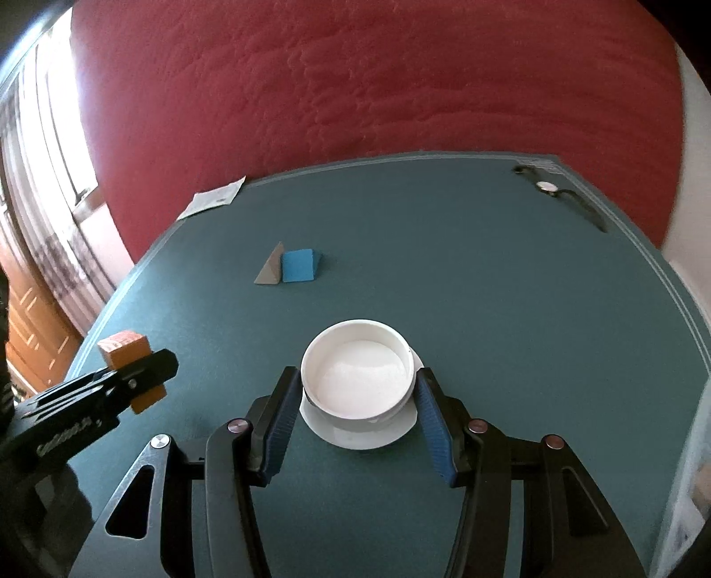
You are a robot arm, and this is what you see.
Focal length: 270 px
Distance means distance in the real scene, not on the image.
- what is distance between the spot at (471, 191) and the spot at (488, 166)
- 11.1 centimeters.
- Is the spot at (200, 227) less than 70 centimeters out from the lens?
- Yes.
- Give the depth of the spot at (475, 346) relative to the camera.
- 16.0 centimeters.
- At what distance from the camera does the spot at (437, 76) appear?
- 33.1 centimeters.
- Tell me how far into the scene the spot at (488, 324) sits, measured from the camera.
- 17.0 centimeters.
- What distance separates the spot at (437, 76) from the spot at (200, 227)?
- 47.5 centimeters.
